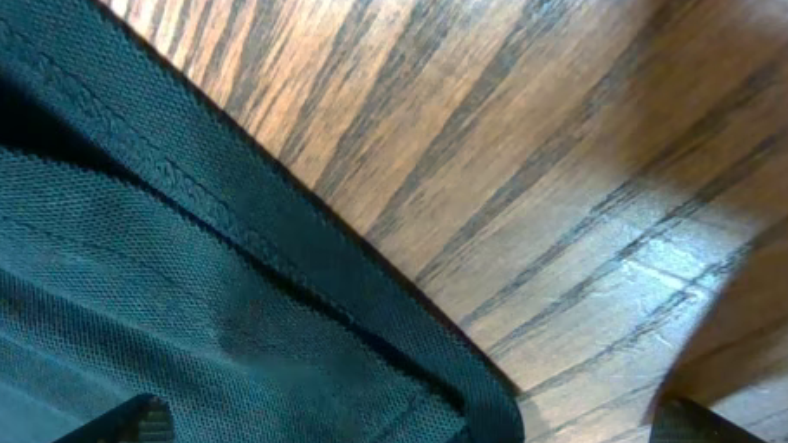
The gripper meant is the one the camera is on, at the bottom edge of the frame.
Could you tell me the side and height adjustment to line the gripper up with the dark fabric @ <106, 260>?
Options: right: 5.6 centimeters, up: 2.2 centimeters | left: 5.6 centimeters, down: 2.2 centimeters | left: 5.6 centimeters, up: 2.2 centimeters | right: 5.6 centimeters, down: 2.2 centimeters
left: 5.6 centimeters, up: 2.2 centimeters
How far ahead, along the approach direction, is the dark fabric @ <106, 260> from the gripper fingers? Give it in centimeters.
1.8 centimeters
